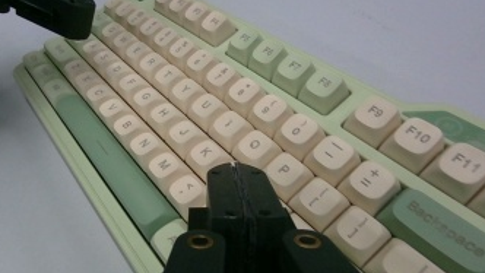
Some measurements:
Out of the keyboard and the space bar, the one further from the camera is the keyboard.
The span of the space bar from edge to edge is 1.7 cm.
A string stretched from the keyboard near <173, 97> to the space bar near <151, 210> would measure 7.2 cm.
